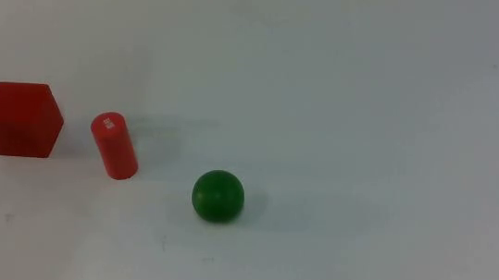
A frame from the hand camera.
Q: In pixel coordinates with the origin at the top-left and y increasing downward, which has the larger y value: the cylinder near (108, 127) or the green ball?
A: the green ball
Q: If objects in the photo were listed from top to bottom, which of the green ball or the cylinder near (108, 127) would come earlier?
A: the cylinder
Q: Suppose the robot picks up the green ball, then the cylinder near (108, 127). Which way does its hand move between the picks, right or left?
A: left
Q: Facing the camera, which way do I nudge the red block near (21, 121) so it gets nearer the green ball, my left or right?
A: left
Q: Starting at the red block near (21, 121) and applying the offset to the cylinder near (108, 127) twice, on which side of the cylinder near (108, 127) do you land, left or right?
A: right
